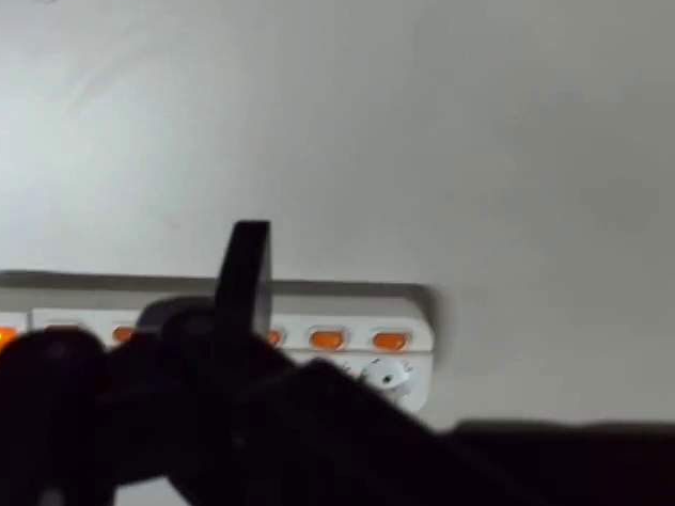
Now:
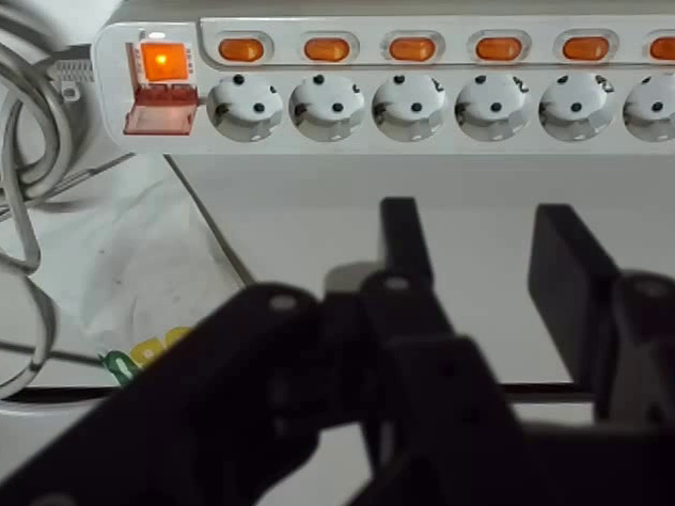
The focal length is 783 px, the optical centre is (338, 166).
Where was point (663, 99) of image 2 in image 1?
[391, 374]
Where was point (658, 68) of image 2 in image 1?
[380, 355]
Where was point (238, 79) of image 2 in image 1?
hidden
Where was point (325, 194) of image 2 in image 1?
hidden
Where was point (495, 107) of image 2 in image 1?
hidden
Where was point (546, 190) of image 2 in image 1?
hidden
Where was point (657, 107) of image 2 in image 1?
[386, 379]
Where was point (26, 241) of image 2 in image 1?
out of view
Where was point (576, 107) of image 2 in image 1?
hidden
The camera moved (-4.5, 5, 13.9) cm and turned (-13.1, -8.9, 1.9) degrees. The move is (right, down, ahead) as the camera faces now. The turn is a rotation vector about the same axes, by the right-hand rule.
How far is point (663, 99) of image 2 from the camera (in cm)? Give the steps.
Match in image 1: (391, 374)
Lens distortion: small
Corrected for the turn = (391, 374) rotated by (13.1, 8.9, -1.9) degrees = (516, 189)
Parallax in x = 516 − 663 = -147 px
Pixels from centre = 516 − 338 = 178 px
Depth = (focal length × move right − pixels from centre × move ahead) / parallax = (783 × (-4.5) − 178 × 13.9) / (-147) = (-3523.5 − 2474.2) / (-147) = -5997.7 / (-147) = 40.8 cm
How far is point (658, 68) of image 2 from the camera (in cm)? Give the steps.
Match in image 1: (380, 355)
Lens distortion: small
Corrected for the turn = (380, 355) rotated by (13.1, 8.9, -1.9) degrees = (505, 171)
Parallax in x = 505 − 658 = -153 px
Pixels from centre = 505 − 338 = 167 px
Depth = (focal length × move right − pixels from centre × move ahead) / parallax = (783 × (-4.5) − 167 × 13.9) / (-153) = (-3523.5 − 2321.3) / (-153) = -5844.8 / (-153) = 38.2 cm
